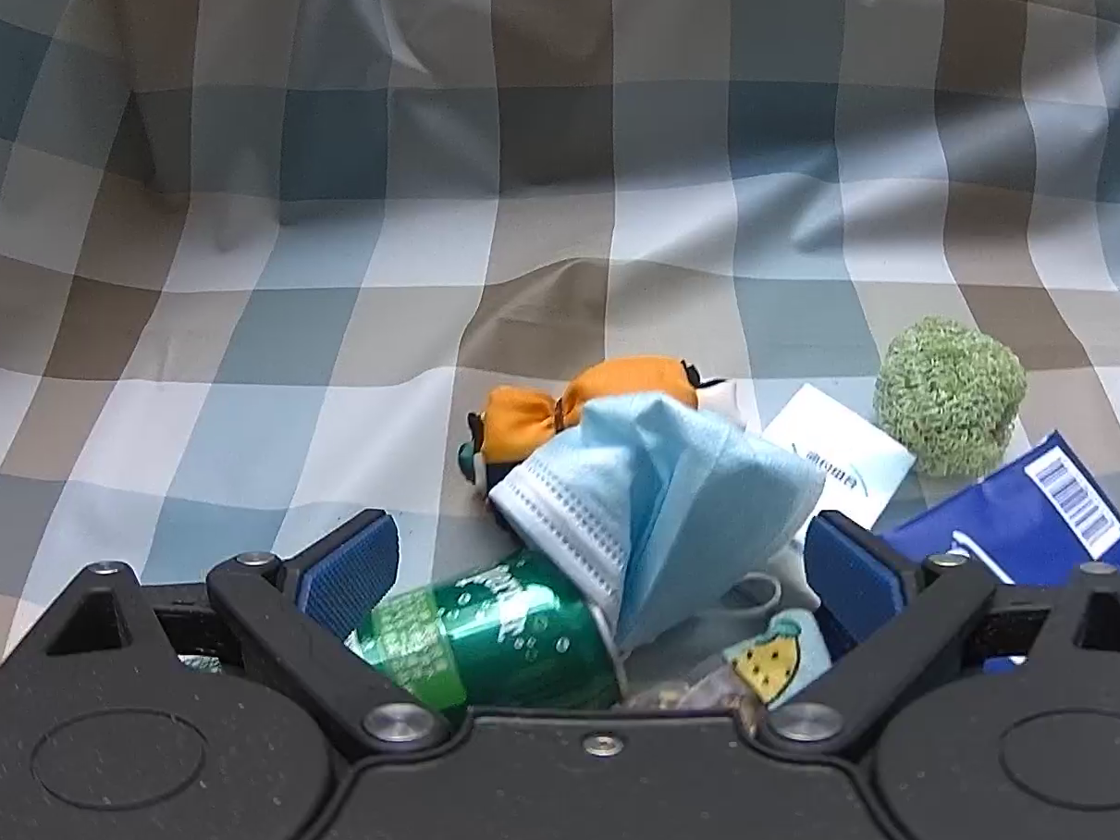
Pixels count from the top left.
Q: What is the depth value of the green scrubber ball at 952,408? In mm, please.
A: 225mm
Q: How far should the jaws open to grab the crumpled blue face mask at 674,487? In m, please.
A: 0.062m
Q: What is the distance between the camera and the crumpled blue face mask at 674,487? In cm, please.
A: 17.9cm
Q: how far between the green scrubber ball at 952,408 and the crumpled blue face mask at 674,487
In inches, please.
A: 4.6in
